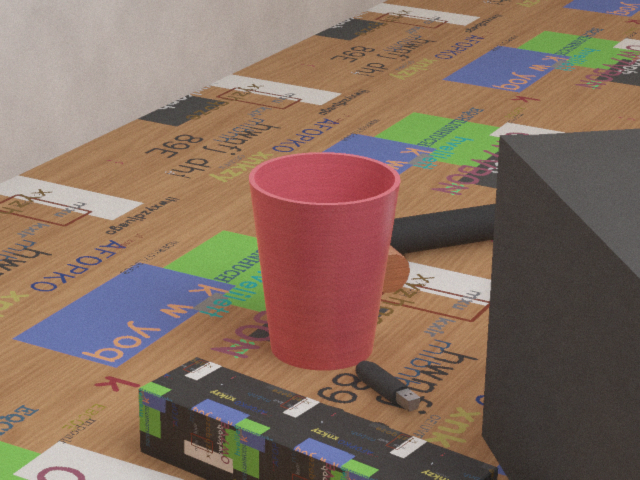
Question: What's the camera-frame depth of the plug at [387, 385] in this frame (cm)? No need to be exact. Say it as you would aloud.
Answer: eighty-nine centimetres

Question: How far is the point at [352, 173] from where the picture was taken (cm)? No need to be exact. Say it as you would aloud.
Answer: ninety-five centimetres

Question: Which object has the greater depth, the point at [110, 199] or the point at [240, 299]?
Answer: the point at [110, 199]

